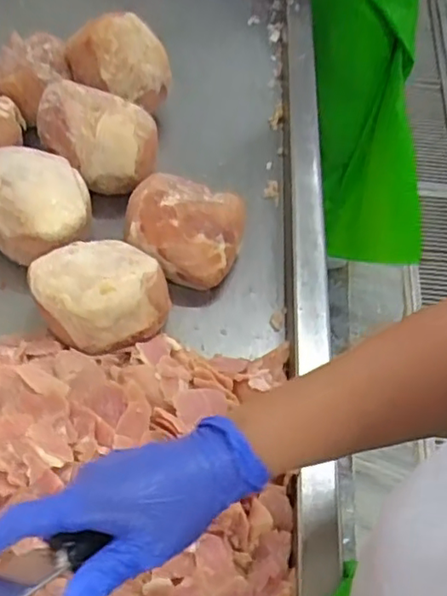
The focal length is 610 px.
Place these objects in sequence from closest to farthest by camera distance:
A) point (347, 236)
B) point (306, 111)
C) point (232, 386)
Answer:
point (232, 386) < point (306, 111) < point (347, 236)

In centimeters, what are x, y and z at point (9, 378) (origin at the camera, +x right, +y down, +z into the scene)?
(-20.8, 7.8, 57.6)

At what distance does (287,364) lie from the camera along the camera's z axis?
25.45 inches

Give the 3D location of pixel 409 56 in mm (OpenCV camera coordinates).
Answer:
(359, -461, 1324)

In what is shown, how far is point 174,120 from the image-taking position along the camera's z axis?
98.3cm

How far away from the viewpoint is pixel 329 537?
1.959 ft

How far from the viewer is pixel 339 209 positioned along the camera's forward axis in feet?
5.113

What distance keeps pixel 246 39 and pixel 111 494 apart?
0.957 metres

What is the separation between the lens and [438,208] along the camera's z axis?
210.2 cm

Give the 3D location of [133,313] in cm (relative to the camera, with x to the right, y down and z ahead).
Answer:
(-9.2, 1.8, 62.1)

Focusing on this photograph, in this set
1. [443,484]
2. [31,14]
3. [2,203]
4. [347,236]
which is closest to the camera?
[443,484]

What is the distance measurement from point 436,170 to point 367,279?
22.31 inches

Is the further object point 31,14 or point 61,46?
point 31,14

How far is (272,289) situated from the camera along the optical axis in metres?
0.708

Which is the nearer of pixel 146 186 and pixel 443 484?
pixel 443 484

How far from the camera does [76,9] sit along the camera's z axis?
1306mm

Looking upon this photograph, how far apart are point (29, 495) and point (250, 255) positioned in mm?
379

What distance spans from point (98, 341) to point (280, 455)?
1.033ft

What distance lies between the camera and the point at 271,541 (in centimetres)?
51.5

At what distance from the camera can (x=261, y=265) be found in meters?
0.730

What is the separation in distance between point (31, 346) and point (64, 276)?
0.082 meters

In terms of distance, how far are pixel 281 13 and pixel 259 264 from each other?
562 millimetres

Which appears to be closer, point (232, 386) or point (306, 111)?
point (232, 386)
